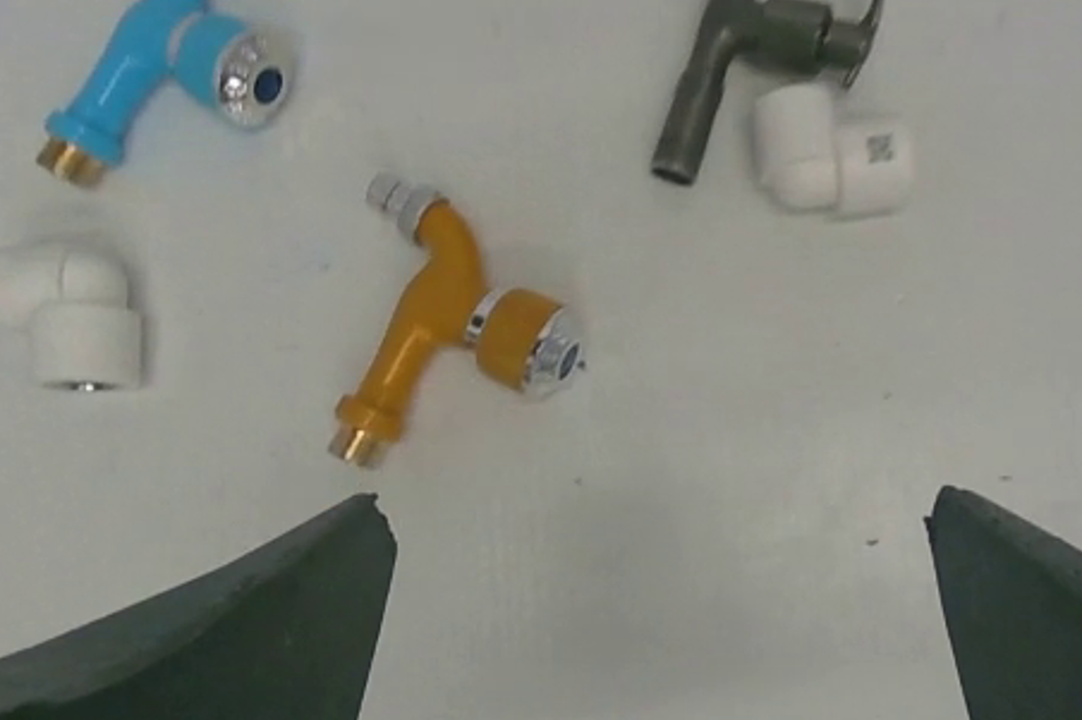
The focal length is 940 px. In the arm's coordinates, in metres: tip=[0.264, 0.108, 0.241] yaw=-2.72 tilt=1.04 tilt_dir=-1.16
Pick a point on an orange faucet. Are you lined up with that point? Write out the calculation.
Orange faucet: pixel (444, 321)
Where the gripper would land if lowered straight down: (665, 537)
Gap right in the image ≈ -0.084 m
Gap up in the image ≈ 0.082 m
Image right, in the arm's axes = (cos(yaw), sin(yaw)) = (cos(-2.72), sin(-2.72)) = (-0.912, -0.409)
Image up, in the arm's axes = (-sin(yaw), cos(yaw)) = (0.409, -0.912)
Move = gap right × image right + gap up × image up = -0.084 × (-0.912, -0.409) + 0.082 × (0.409, -0.912) = (0.110, -0.040) m
Target = tip + move = (0.264, 0.108) + (0.110, -0.040) = (0.374, 0.068) m
Distance to move = √(0.110² + (-0.040)²) = 0.117 m
Lined up (within 0.02 m)? 0.117 ≥ 0.02, so no
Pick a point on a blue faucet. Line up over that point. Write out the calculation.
Blue faucet: pixel (154, 53)
Where the gripper would land if lowered straight down: (665, 537)
Gap right in the image ≈ -0.204 m
Gap up in the image ≈ 0.191 m
Image right, in the arm's axes = (cos(yaw), sin(yaw)) = (cos(-2.72), sin(-2.72)) = (-0.912, -0.409)
Image up, in the arm's axes = (-sin(yaw), cos(yaw)) = (0.409, -0.912)
Move = gap right × image right + gap up × image up = -0.204 × (-0.912, -0.409) + 0.191 × (0.409, -0.912) = (0.264, -0.091) m
Target = tip + move = (0.264, 0.108) + (0.264, -0.091) = (0.528, 0.017) m
Distance to move = √(0.264² + (-0.091)²) = 0.279 m
Lined up before moving (within 0.02 m)? 0.279 ≥ 0.02, so no
